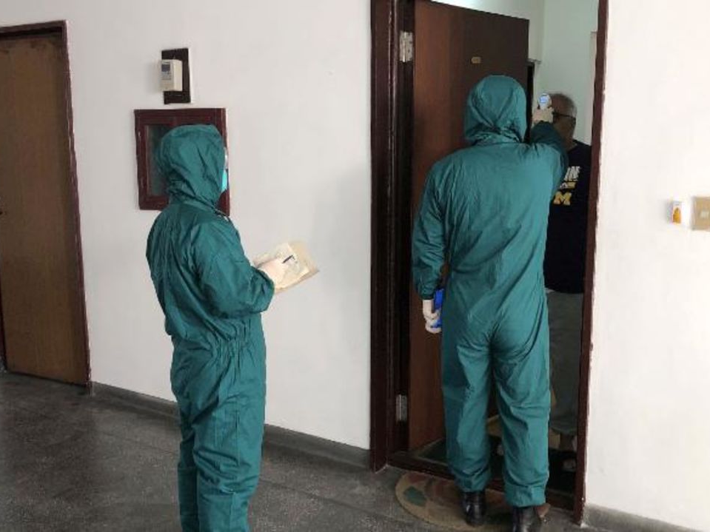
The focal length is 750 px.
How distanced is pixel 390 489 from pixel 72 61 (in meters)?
2.47

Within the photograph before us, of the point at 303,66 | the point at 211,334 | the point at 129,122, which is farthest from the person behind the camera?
the point at 129,122

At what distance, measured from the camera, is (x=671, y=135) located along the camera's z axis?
215cm

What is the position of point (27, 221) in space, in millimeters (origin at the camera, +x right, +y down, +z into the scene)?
(-1758, -238, 4069)

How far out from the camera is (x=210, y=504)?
6.74 ft

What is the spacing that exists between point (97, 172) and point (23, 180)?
2.21 feet

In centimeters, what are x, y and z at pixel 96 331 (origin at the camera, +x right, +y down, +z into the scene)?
(-129, 33, 379)

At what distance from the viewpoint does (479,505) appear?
2.52 m

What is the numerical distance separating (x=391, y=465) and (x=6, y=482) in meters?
1.49

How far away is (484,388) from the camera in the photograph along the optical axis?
7.93 ft

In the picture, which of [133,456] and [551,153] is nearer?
[551,153]

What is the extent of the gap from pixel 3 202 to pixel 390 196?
2456 millimetres

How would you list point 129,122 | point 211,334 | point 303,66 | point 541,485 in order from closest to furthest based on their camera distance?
1. point 211,334
2. point 541,485
3. point 303,66
4. point 129,122

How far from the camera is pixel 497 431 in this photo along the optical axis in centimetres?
332

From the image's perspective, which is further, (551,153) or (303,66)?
(303,66)

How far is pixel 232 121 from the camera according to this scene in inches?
123

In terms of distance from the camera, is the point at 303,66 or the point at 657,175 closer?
the point at 657,175

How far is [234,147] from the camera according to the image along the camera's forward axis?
3.14 meters

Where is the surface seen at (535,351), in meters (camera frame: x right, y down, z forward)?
(0.57, 0.27, 2.33)

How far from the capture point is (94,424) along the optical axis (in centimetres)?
351

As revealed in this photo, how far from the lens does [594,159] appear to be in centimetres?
227

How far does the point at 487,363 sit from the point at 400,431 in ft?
2.43

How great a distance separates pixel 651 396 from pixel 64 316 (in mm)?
3023
